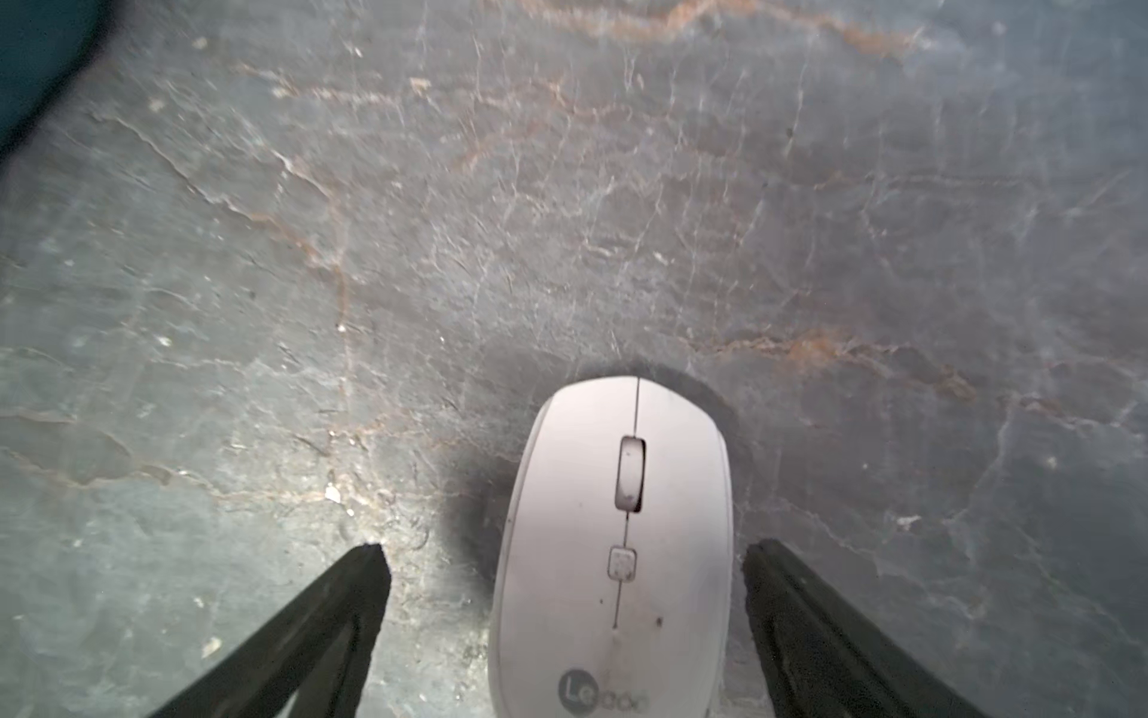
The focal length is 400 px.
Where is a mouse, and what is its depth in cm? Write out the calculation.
Location: (616, 557)
Opposite edges: (502, 542), (733, 560)
Apparent size = √((733 - 502)² + (560 - 542)²) = 232 px
True size ≈ 5.8 cm
Depth = focal length × true size / apparent size = 400 × 5.8 / 232 = 10.0 cm
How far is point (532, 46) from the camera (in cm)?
13.9
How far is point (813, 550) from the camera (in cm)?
12.2
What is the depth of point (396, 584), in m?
0.123
